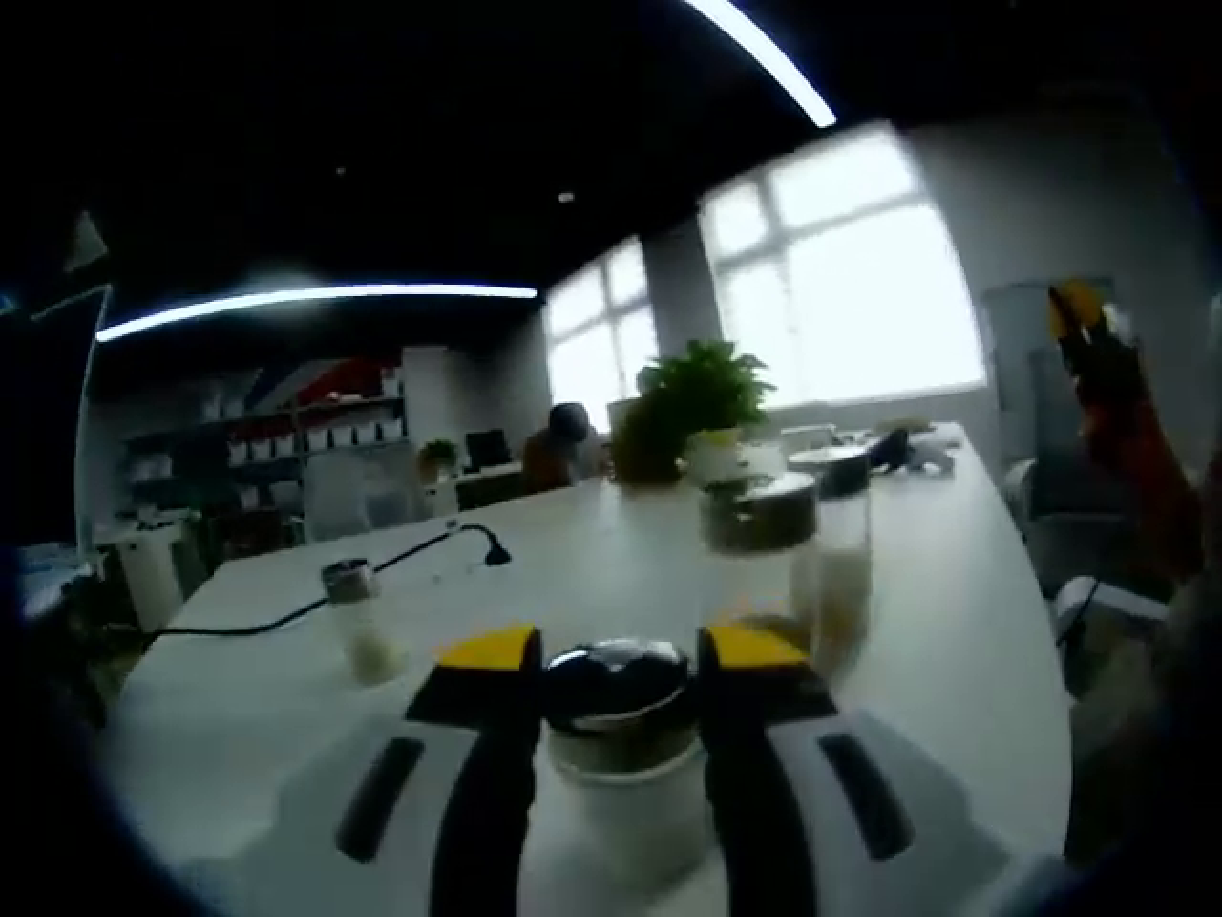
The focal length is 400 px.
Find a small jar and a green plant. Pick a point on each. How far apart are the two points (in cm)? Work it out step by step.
Small jar: pixel (350, 581), depth ≈ 22.5 cm
Green plant: pixel (701, 390), depth ≈ 97.6 cm
Offset across the image ≈ 46.8 cm
Depth offset = 97.6 - 22.5 = 75.1 cm
Total distance = √(offset across the image² + depth offset²) = √(46.8² + 75.1²) = 88.5 cm
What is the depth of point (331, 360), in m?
4.13
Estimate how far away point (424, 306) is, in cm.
426.8
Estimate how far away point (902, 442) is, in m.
0.65
